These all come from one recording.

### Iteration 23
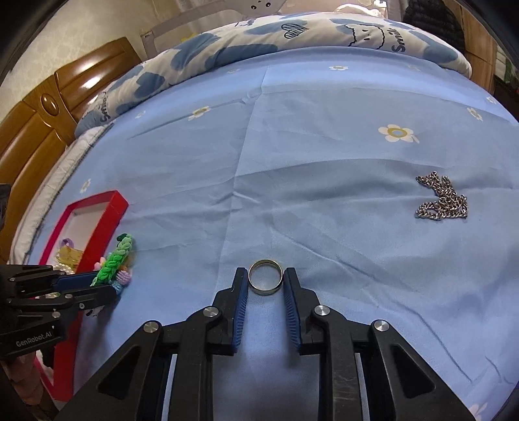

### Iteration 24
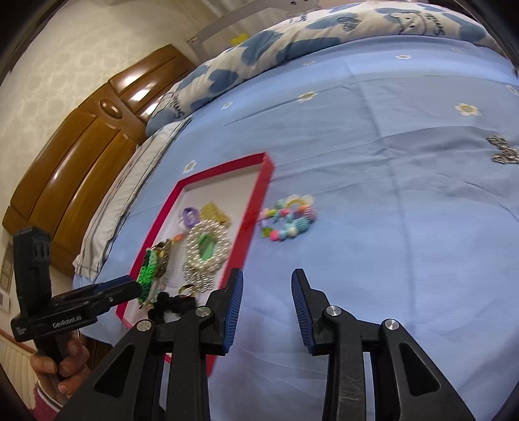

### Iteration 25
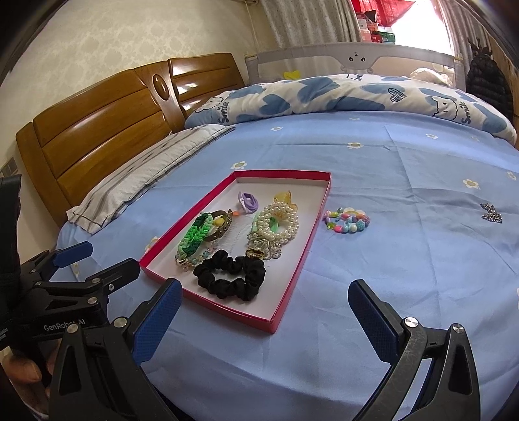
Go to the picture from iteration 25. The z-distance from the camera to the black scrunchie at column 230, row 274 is 9.3 inches.
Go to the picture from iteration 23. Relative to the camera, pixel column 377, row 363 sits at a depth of 2.0 inches.
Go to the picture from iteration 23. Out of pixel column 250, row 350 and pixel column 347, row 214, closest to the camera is pixel column 250, row 350.
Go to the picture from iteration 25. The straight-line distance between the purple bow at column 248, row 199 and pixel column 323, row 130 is 17.0 inches.
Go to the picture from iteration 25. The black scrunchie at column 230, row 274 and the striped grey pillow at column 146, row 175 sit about 20.7 inches from each other.
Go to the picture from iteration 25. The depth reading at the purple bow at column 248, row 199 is 14.2 inches.
